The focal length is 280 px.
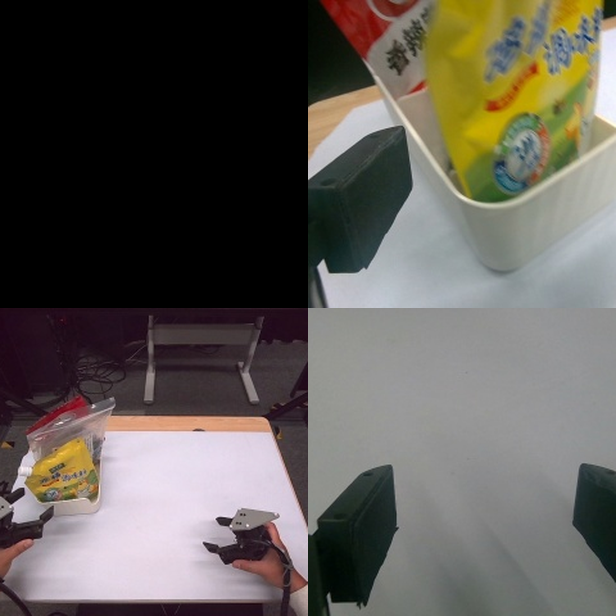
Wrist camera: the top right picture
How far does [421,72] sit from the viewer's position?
0.921ft

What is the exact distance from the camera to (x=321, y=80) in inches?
69.43

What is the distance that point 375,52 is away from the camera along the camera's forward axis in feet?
0.765

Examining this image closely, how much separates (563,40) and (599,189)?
0.313ft

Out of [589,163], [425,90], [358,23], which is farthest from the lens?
[425,90]

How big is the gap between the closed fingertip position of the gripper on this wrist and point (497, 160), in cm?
2.5

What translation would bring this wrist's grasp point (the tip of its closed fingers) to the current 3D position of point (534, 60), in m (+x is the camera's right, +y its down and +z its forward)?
(0.011, -0.038, 0.019)

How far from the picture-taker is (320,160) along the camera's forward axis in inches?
12.79

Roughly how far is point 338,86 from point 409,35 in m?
1.713

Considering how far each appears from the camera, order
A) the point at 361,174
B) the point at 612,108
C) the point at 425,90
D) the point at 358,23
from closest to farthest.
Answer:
1. the point at 361,174
2. the point at 358,23
3. the point at 425,90
4. the point at 612,108

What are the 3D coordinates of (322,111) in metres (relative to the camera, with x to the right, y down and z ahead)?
(-0.202, -0.064, 0.450)

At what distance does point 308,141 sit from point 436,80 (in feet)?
1.099

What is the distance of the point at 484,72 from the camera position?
4.30 inches

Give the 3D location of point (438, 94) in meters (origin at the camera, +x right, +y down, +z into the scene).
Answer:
(-0.008, -0.022, 0.108)

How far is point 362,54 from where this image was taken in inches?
8.75

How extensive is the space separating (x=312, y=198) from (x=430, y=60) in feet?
0.192

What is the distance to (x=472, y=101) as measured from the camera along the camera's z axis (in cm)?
11.3

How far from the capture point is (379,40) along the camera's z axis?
23.4 cm

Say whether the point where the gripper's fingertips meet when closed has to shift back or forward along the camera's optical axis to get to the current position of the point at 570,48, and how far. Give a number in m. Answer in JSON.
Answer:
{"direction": "forward", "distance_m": 0.032}

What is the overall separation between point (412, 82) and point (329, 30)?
156.7 centimetres

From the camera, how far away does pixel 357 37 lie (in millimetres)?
217

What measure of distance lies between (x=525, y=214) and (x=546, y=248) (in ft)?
0.213

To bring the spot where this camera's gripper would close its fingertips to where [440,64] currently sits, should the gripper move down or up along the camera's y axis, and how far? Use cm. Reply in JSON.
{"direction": "up", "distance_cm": 2.8}

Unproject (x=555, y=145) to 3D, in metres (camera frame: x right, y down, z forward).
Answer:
(0.053, -0.005, 0.153)

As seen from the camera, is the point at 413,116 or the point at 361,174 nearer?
the point at 361,174

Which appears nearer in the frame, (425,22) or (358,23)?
(358,23)

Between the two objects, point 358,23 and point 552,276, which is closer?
point 552,276
